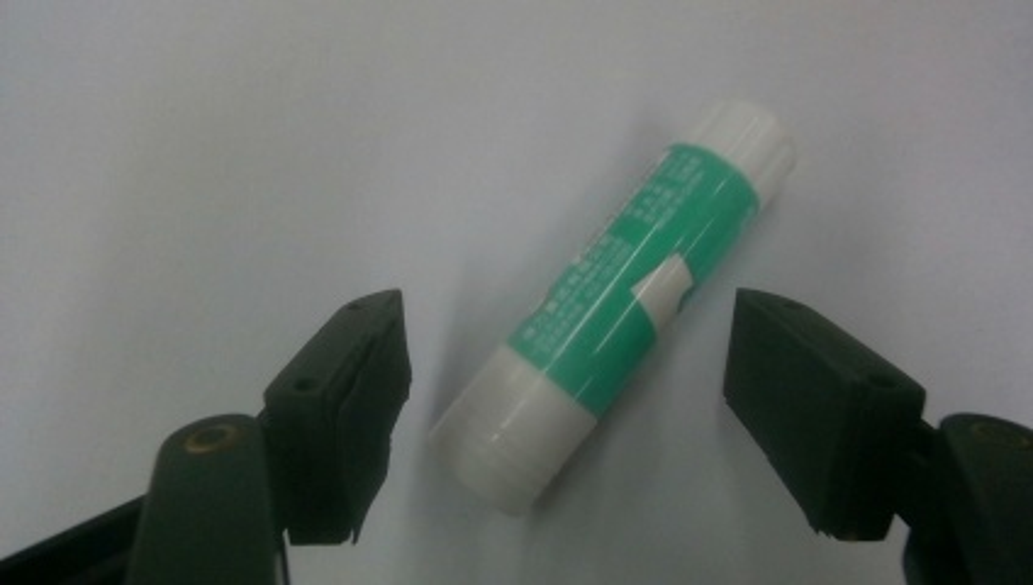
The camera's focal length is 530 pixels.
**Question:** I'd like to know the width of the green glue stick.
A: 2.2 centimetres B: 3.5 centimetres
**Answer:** A

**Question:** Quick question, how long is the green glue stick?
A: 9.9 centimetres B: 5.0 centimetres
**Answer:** A

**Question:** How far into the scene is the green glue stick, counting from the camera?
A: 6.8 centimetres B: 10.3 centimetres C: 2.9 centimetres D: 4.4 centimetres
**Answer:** B

